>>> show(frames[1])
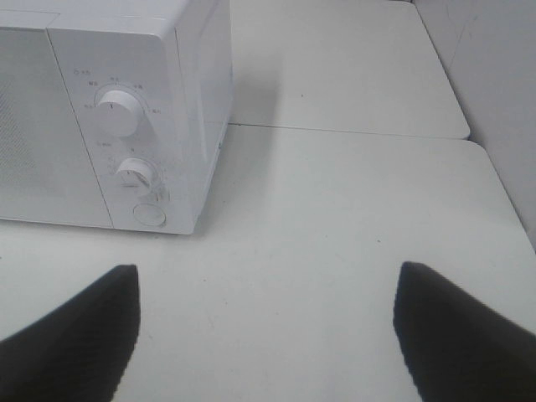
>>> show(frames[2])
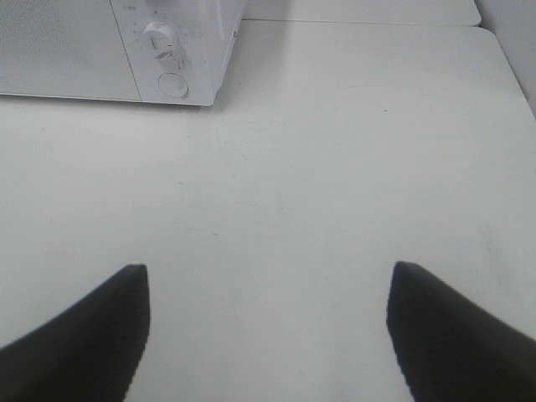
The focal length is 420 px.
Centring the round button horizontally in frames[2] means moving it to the right.
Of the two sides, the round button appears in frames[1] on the left.
